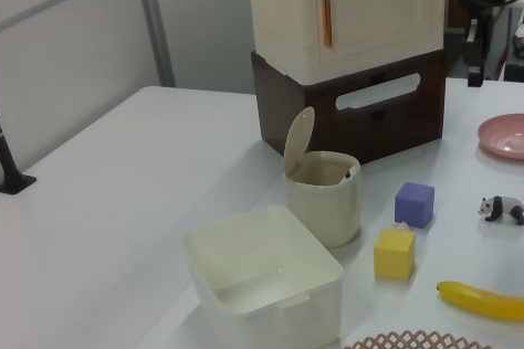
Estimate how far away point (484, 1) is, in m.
0.95
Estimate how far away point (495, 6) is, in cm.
96.2
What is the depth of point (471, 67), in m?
1.04
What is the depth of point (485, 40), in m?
1.00
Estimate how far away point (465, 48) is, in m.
0.98
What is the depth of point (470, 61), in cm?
101.5
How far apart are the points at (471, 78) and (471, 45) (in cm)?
8.2
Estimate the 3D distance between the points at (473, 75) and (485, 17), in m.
0.09
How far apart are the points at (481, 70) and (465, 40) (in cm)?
8.3
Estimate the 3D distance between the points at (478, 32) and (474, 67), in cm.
6.6
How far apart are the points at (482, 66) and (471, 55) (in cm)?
5.0
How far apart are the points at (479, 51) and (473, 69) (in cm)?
5.9
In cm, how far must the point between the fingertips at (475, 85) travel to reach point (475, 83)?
1.7
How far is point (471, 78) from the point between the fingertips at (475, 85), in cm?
2.2
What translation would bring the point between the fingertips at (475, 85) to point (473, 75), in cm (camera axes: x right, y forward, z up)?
-0.9, -2.2, 1.0
